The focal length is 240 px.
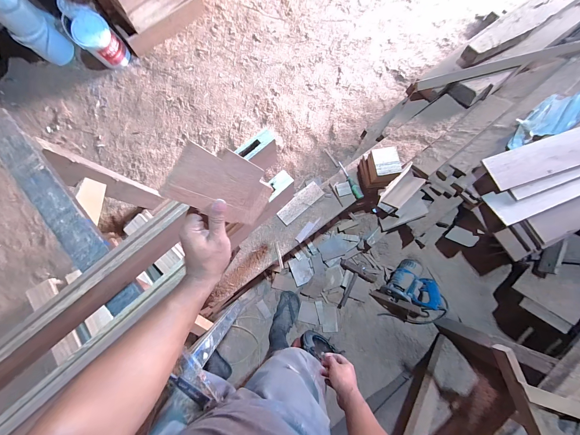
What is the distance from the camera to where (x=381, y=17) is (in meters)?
1.497

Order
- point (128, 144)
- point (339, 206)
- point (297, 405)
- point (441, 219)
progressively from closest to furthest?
point (297, 405) < point (339, 206) < point (441, 219) < point (128, 144)

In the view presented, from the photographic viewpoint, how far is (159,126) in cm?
140.8

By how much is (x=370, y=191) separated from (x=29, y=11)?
1774 mm

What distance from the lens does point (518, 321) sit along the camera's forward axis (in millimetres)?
1028

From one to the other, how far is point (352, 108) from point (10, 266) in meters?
2.064

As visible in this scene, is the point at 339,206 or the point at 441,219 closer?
the point at 339,206

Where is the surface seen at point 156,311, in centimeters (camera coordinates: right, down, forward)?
(-19.4, 13.7, 35.5)

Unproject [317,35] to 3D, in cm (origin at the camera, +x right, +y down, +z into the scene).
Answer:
(16.9, -110.4, 148.4)

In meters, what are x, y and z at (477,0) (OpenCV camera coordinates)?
(1.127, -1.301, 1.470)

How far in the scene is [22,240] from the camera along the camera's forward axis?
1.320 metres

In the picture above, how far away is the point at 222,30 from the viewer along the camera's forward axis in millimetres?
1437

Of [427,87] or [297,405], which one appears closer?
[297,405]

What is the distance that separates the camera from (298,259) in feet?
4.109

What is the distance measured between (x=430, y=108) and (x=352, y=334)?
1.155 meters

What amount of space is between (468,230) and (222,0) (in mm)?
1828

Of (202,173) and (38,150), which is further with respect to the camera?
(38,150)

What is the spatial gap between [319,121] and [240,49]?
25.00 inches

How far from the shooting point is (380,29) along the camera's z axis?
4.902ft

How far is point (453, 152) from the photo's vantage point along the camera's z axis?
42.60 inches

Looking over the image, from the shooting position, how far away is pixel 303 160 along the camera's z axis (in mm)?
1385

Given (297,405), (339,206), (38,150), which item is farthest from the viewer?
(339,206)

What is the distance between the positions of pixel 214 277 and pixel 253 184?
0.521 feet
